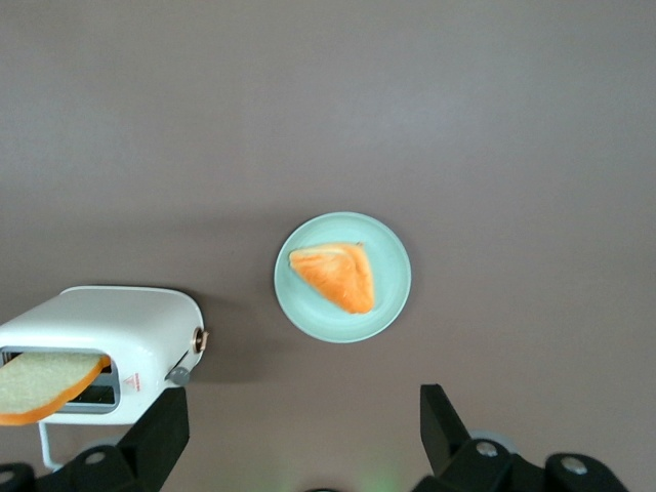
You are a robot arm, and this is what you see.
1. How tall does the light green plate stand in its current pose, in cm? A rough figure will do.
2cm.
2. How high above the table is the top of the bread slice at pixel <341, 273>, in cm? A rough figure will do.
4cm.
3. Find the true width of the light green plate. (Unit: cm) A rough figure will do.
20cm.
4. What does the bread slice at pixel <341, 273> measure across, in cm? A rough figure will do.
10cm.
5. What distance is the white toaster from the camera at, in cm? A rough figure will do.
48cm.
